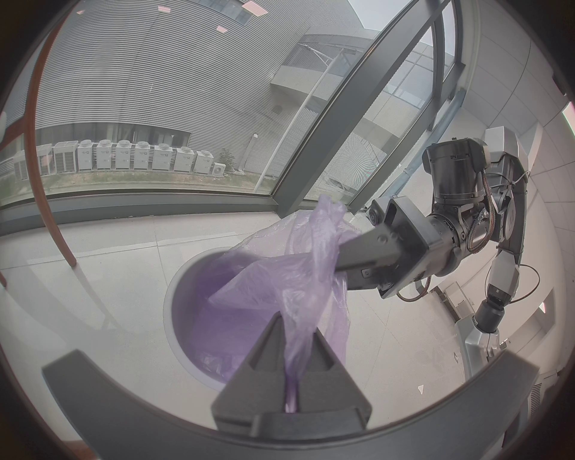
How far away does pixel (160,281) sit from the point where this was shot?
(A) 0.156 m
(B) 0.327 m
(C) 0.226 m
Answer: B
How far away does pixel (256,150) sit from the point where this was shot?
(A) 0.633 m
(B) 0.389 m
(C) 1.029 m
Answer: A
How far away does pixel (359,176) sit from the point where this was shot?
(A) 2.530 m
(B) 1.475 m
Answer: B
